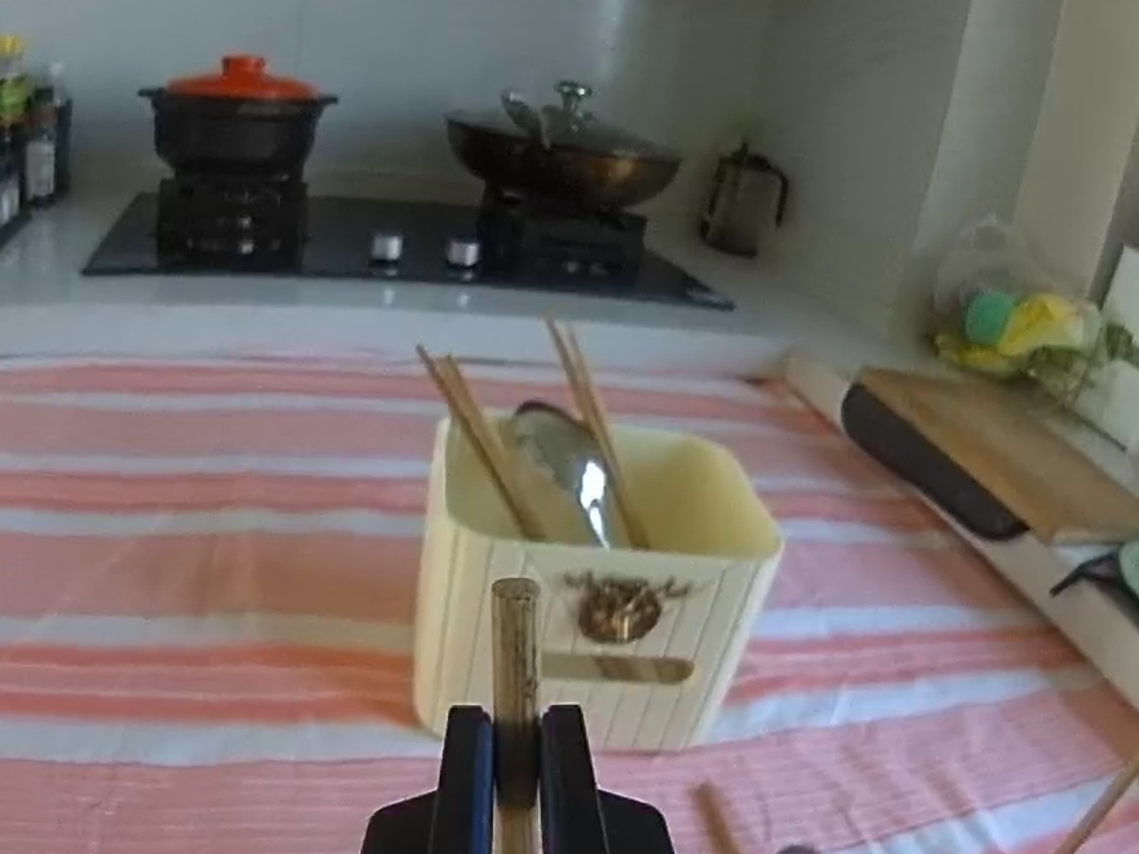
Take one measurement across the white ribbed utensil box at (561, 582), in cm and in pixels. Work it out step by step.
Physical span ≈ 15.7 cm
Endpoints: (421, 568), (762, 604)
Span in the image = √((762 − 421)² + (604 − 568)²) = 343 px
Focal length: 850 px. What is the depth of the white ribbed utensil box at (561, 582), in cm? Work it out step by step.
Distance = focal length × physical span / span in the image = 850 × 15.7 / 343 = 38.9 cm
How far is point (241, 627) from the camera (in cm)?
44.6
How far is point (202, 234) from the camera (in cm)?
89.0
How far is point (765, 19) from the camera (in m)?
1.240
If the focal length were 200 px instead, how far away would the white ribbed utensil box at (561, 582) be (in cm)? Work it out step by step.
Distance = focal length × physical span / span in the image = 200 × 15.7 / 343 = 9.2 cm
